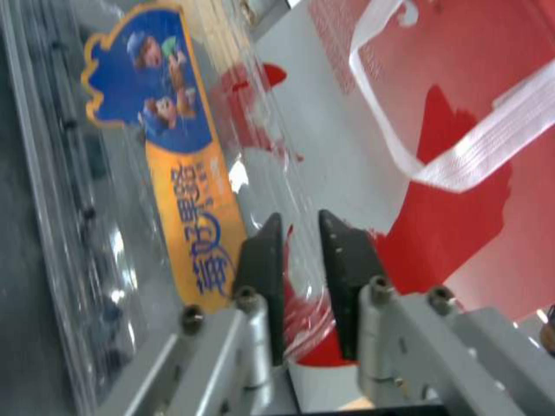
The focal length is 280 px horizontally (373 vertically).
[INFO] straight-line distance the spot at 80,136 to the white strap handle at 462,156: 23 centimeters
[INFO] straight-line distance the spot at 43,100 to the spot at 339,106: 21 centimeters
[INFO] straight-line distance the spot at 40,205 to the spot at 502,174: 28 centimeters
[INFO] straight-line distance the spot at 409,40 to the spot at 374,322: 20 centimeters
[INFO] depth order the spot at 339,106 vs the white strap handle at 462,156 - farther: the spot at 339,106
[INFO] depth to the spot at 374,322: 9 centimeters
